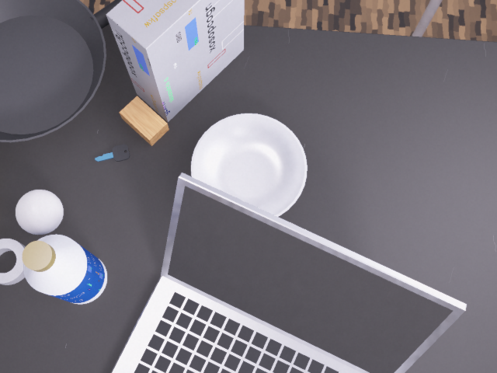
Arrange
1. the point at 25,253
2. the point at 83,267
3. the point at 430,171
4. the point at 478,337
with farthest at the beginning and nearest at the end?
the point at 430,171
the point at 478,337
the point at 83,267
the point at 25,253

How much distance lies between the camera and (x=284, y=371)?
72.4 centimetres

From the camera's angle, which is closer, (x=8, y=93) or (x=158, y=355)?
(x=158, y=355)

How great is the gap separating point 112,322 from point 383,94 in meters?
0.481

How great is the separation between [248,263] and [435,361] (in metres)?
0.279

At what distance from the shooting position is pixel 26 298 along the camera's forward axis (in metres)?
0.757

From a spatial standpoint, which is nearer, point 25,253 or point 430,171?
point 25,253

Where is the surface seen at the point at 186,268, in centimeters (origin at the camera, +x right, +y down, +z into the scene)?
(-7.5, 9.9, 72.1)

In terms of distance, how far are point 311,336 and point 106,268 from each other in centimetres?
27.6

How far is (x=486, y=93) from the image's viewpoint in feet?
2.778

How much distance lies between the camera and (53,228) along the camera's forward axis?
2.475 feet

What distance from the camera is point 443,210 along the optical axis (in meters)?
0.798

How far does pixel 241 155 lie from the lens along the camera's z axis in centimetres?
81.1

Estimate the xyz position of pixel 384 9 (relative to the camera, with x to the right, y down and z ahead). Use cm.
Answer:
(42.2, -54.7, 184.0)

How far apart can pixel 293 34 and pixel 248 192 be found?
25.0cm

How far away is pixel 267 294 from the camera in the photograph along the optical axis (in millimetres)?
692

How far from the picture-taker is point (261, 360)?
728 mm
